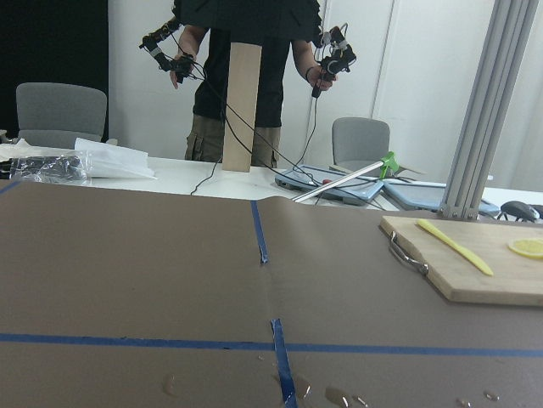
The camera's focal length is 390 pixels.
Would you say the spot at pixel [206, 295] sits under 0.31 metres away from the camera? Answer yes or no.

no

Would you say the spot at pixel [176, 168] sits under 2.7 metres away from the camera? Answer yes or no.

yes

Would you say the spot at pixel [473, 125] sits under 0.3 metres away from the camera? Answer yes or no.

no

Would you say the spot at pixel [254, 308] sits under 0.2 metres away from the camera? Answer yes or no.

no

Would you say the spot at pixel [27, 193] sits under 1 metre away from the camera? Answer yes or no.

yes

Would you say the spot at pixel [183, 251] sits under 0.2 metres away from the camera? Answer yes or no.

no

